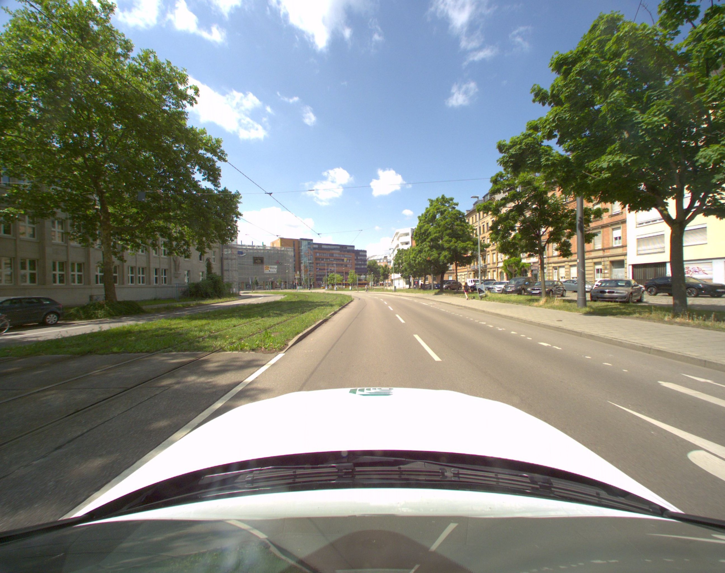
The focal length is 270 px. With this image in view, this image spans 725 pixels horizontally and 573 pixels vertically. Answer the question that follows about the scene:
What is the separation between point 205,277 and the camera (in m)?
41.8

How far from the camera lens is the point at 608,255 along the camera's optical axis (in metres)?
29.9

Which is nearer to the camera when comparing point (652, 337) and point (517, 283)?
point (652, 337)

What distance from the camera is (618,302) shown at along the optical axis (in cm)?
1418

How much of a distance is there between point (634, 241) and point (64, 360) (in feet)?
130

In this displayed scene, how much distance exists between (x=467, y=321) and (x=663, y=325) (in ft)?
18.6

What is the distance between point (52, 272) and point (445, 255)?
113ft

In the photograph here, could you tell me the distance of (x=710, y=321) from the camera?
7.77m

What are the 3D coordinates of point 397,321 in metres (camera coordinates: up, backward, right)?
(-1.50, -11.35, 1.27)

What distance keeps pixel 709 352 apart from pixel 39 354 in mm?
14536

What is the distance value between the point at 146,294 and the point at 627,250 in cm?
5197

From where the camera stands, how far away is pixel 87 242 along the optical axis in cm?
2114

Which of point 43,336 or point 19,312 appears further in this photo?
point 19,312

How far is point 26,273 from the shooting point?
67.6ft

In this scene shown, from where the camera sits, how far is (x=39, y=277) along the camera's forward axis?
69.9 feet

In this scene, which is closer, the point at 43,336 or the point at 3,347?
the point at 3,347

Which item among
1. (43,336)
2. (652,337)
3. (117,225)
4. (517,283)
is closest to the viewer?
(652,337)

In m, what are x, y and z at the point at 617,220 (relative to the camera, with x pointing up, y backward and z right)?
(6.65, -28.61, 26.32)

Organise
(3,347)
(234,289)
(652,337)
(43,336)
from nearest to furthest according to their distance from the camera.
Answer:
1. (652,337)
2. (3,347)
3. (43,336)
4. (234,289)

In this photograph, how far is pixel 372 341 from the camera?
725 centimetres

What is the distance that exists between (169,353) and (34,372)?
196cm

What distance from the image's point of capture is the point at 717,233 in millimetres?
20603

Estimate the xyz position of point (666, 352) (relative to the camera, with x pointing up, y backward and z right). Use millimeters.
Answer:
(-1426, -5835, 6439)
